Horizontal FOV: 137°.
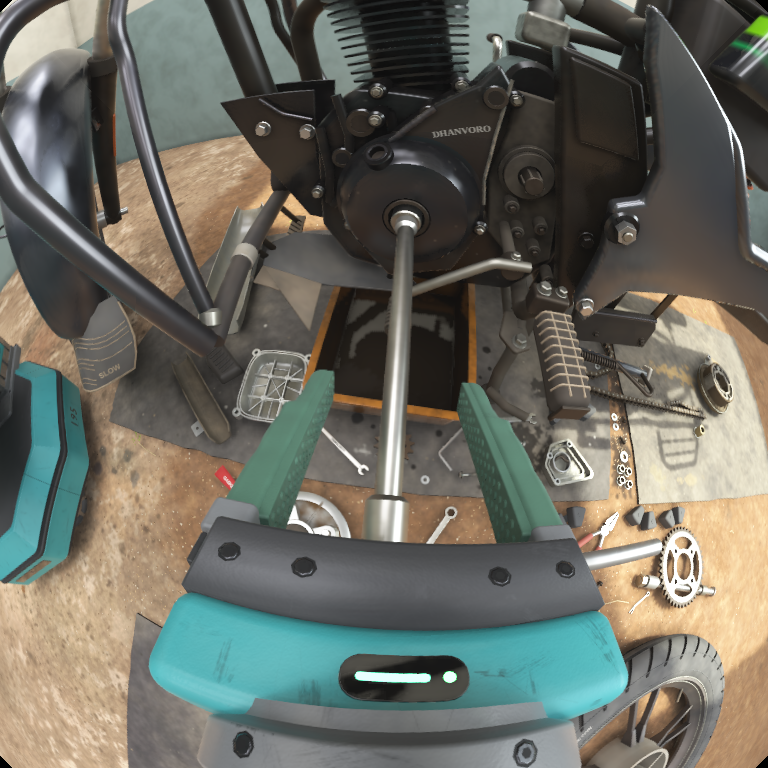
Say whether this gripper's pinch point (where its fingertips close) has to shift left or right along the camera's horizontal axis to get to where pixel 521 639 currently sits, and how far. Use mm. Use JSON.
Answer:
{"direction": "right", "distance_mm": 16}

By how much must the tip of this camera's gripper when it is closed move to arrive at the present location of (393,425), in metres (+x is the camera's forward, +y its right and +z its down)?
(0.001, -0.002, 0.018)

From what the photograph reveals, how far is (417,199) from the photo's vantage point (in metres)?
0.242

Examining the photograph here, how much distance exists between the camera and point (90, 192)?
189 millimetres

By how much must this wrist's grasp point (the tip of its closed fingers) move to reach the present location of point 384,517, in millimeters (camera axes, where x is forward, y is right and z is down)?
(-25, -6, 59)

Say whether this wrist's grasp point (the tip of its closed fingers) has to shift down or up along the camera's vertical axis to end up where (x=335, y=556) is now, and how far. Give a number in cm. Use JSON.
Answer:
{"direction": "down", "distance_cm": 2.9}

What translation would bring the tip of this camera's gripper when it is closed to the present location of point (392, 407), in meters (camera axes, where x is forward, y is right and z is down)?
(0.006, -0.002, 0.009)

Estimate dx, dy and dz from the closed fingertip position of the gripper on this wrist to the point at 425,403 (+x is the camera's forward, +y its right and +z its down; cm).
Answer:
(34.5, 6.0, 2.8)

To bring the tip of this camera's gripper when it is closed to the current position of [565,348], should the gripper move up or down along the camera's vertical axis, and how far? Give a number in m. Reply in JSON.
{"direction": "up", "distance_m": 0.033}

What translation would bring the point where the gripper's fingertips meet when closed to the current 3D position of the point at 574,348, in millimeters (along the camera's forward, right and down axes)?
(71, 155, -34)

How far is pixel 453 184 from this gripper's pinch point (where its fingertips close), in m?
0.184

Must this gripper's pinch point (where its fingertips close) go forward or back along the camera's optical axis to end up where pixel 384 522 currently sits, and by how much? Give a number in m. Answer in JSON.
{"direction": "back", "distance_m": 0.026}

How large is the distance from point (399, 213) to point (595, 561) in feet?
0.961

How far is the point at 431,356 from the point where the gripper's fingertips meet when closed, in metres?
0.398

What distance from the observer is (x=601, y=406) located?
0.544 meters

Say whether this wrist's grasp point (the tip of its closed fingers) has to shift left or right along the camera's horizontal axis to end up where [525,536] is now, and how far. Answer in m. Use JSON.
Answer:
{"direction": "right", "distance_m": 0.031}

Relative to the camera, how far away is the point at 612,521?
0.435m

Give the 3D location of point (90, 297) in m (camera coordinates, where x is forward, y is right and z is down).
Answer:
(0.237, -0.318, -0.094)
